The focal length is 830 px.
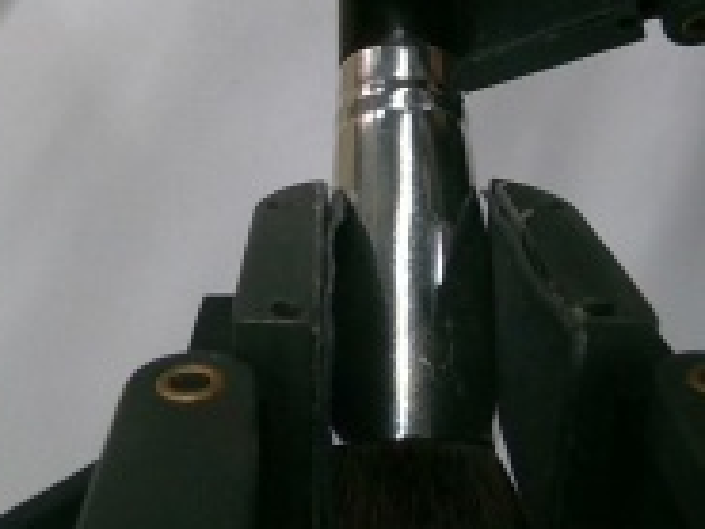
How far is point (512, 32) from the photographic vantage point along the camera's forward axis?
0.11m

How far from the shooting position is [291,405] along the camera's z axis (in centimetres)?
7.2

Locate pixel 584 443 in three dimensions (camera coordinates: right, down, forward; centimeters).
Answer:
(2.0, 1.5, 7.3)

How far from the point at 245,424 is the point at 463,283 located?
3.1cm

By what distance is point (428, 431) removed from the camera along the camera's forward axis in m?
0.08

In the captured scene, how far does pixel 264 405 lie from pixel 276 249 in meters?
0.02

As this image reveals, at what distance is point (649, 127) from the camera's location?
0.23 m

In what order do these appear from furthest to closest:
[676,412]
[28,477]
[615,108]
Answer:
[615,108] → [28,477] → [676,412]

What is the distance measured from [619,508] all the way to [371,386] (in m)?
0.03

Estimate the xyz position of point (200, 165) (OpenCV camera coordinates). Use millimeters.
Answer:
(-43, -28, 230)

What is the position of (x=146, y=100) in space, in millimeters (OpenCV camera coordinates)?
(-60, -48, 237)

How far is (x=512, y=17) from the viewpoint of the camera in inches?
4.27

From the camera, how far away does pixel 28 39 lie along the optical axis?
9.59 inches

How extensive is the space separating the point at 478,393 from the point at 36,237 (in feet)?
0.56

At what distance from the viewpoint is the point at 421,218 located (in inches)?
3.39

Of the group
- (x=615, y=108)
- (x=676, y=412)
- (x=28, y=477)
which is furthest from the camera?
(x=615, y=108)

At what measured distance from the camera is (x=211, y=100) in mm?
236

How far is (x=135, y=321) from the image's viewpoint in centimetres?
21.6

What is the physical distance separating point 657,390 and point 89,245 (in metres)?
0.18

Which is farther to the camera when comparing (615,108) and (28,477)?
(615,108)

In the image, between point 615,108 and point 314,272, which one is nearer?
point 314,272

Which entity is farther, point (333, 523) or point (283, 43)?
point (283, 43)
